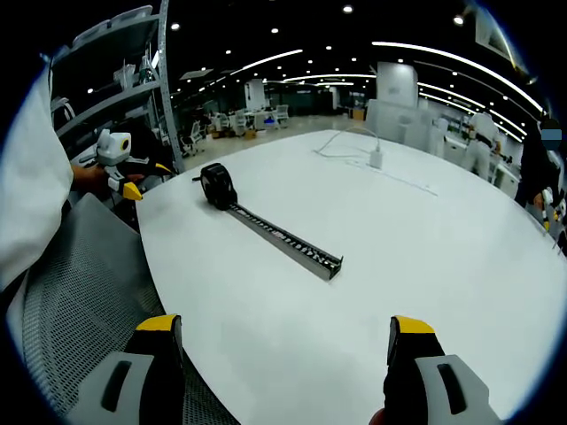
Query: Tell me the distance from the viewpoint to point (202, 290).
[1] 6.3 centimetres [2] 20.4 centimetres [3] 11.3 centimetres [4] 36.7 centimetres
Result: [2]
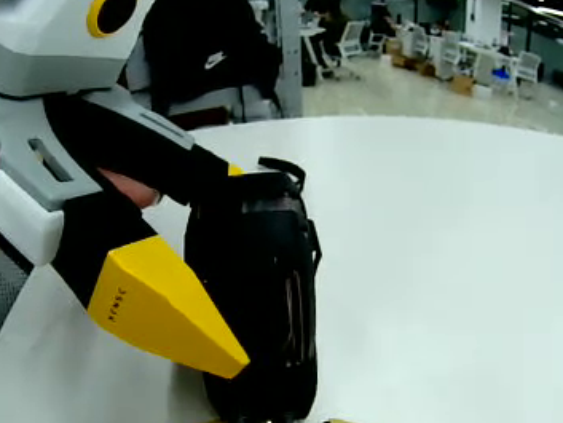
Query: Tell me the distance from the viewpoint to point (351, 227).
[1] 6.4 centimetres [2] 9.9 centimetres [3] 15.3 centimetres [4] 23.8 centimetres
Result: [4]
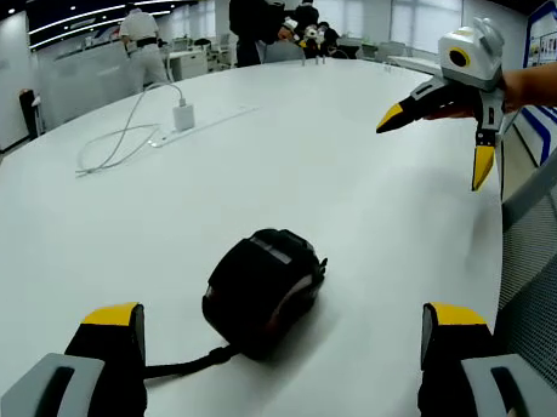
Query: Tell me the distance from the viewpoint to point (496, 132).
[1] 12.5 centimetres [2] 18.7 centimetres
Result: [2]
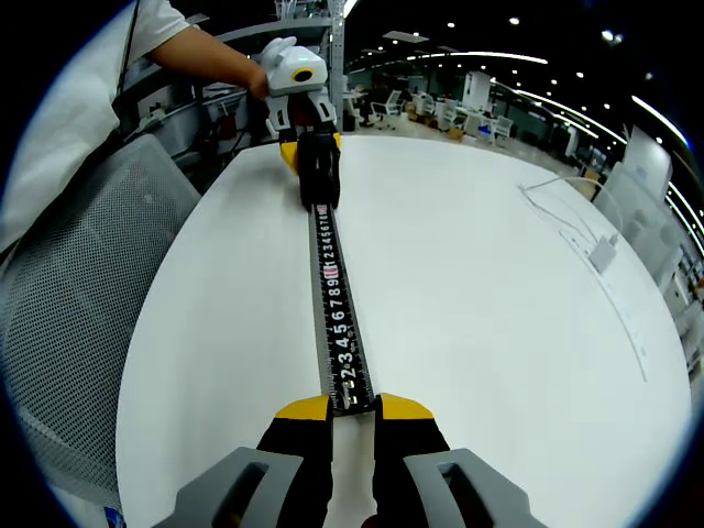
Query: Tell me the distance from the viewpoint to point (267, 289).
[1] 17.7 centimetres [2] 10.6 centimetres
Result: [1]
